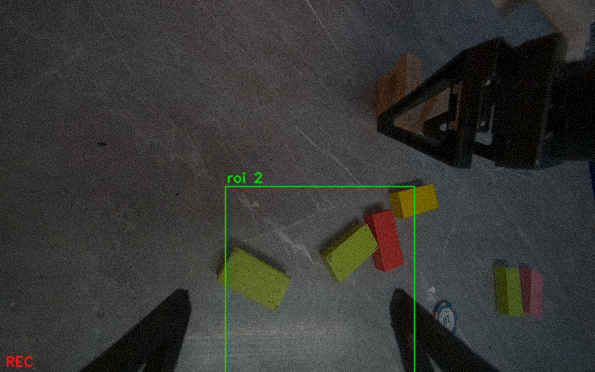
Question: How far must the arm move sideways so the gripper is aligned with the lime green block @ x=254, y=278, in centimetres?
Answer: 3.0 left

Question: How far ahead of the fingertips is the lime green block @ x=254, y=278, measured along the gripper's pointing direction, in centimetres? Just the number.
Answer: 6.9

